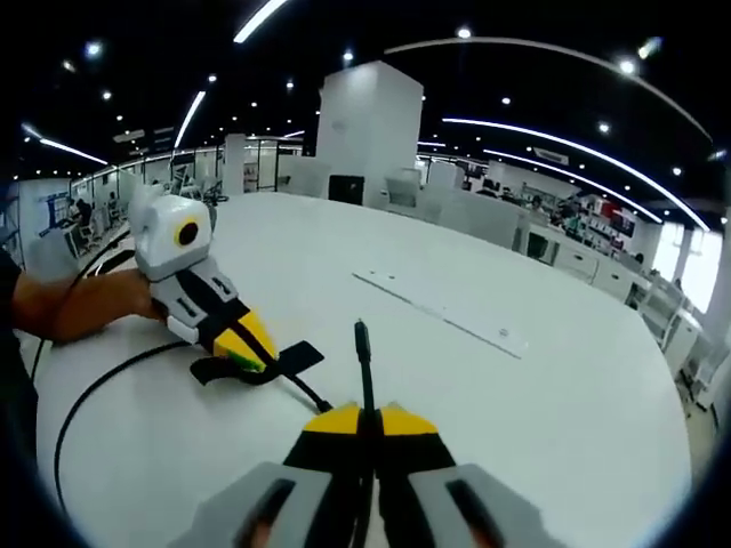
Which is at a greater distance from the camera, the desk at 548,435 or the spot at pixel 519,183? spot at pixel 519,183
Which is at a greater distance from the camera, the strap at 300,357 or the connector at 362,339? strap
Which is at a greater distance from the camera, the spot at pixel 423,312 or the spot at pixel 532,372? spot at pixel 423,312
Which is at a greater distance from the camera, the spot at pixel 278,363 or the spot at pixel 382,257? spot at pixel 382,257
